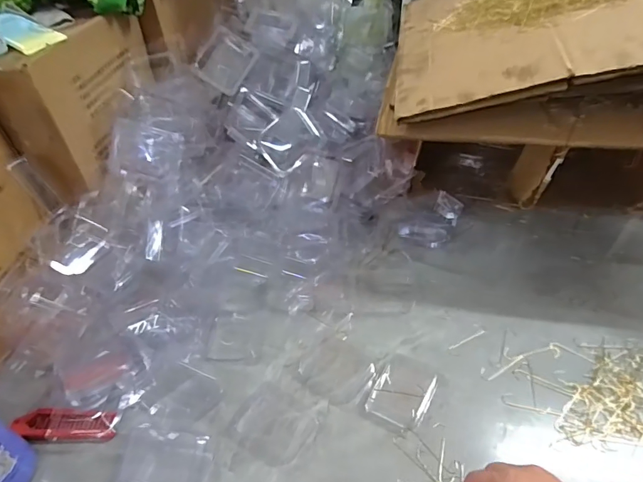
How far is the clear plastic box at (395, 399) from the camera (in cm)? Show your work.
Edge pixels: (415, 363), (386, 426)
Physical span ~ 7.5 cm
Apparent span = sqrt((415 - 386)**2 + (426 - 363)**2) = 69 px
Focal length ~ 420 px
Distance = focal length * physical span / apparent span = 420 * 7.5 / 69 = 45.7 cm
